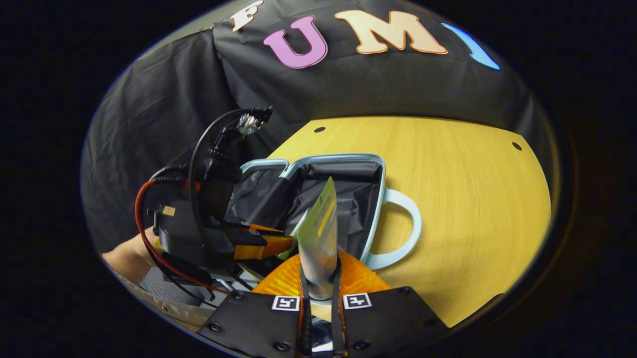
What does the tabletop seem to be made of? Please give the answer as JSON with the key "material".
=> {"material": "wood or wood-effect laminate"}
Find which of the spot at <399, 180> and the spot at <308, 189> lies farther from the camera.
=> The spot at <308, 189> is the more distant one.
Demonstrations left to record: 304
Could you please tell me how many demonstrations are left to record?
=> There are 304 demonstrations left to record.
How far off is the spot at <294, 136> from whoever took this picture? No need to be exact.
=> It's about 29 inches away.
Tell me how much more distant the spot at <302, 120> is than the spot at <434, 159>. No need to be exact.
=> The spot at <302, 120> sits 17 inches further back.
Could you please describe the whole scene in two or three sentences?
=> A fisheye view shows a gripper with orange fingers holding a white and green item near an open, light blue case with a black lining. A second black gripper with red and black cables reaches in from the left, and part of a person's arm is visible behind it. Large colourful letters are fixed to dark fabric in the background.
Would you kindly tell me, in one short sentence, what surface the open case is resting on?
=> The case is resting on a light yellowish-brown table with a wood-like look.
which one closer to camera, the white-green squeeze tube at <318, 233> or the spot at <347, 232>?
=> the white-green squeeze tube at <318, 233>
